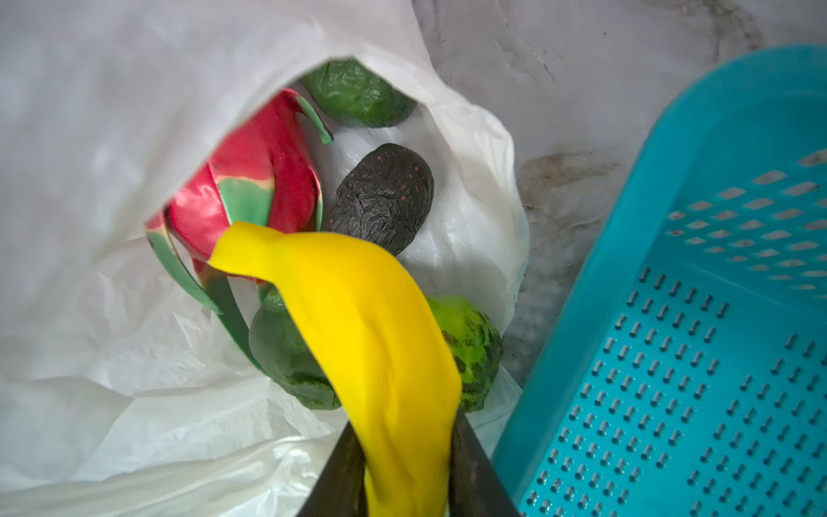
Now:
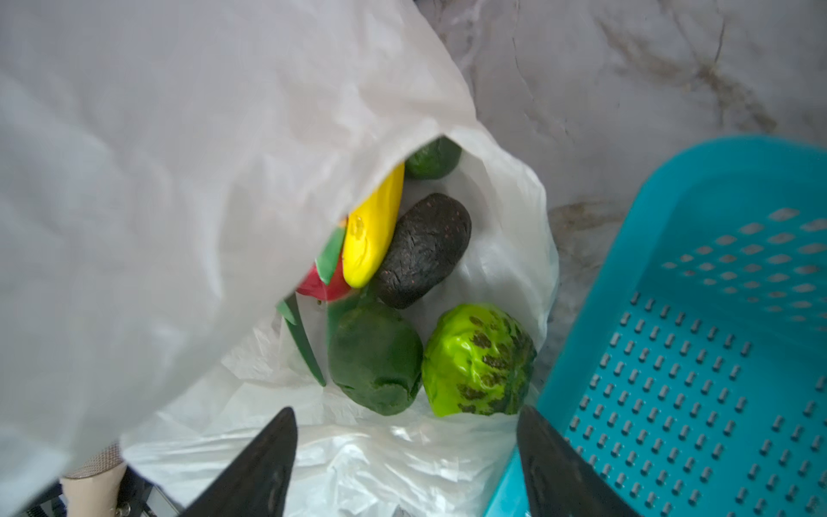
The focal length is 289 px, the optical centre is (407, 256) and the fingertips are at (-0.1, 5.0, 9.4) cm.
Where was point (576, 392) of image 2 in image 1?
[565, 399]
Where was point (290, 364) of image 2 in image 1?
[225, 356]
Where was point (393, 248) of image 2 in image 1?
[338, 216]
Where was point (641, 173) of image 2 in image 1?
[627, 117]
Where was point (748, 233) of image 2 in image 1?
[760, 184]
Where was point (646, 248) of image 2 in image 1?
[656, 215]
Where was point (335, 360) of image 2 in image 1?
[258, 342]
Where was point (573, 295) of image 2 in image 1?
[549, 261]
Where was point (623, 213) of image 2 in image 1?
[608, 165]
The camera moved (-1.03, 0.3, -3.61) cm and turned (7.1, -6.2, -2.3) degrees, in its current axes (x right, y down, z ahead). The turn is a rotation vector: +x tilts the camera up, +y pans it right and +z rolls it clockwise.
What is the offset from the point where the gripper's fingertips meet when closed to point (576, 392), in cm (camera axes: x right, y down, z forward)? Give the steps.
In image 1: (565, 399)
Lens distortion: small
Corrected for the turn = (565, 399) rotated by (-7.1, 6.2, 2.3) degrees = (616, 468)
Disparity in y = 468 − 392 = 76 px
Pixels from centre = 468 − 256 = 212 px
Depth = (focal length × move down − pixels from centre × move ahead) / disparity = (289 × 0.3 − 212 × (-3.61)) / 76 = (86.7 − (-765.32)) / 76 = 852.02 / 76 = 11.2 cm
Right of the camera ≈ 6.6 cm
Down from the camera ≈ 4.9 cm
Offset = (right, down, depth) − fingertips = (6.6, 4.9, 11.2) − (-0.1, 5.0, 9.4) = (6.7, -0.1, 1.8) cm
Is that point where the fingertips would close? no
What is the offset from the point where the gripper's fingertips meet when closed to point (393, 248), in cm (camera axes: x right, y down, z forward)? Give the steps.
In image 1: (338, 216)
Lens distortion: small
Corrected for the turn = (338, 216) rotated by (-7.1, 6.2, 2.3) degrees = (372, 250)
Disparity in x = 372 − 393 = -21 px
Pixels from centre = 372 − 407 = -35 px
Depth = (focal length × move right − pixels from centre × move ahead) / disparity = (289 × (-1.03) − (-35) × (-3.61)) / (-21) = (-297.67 − 126.35) / (-21) = -424.02 / (-21) = 20.2 cm
Right of the camera = (x − centre x) × depth / focal length = (393 − 407) × 20.2 / 289 = -1.0 cm
Down from the camera = (y − centre y) × depth / focal length = (248 − 256) × 20.2 / 289 = -0.6 cm
Offset = (right, down, depth) − fingertips = (-1.0, -0.6, 20.2) − (-0.1, 5.0, 9.4) = (-0.9, -5.6, 10.8) cm
Is that point where the fingertips would close? no
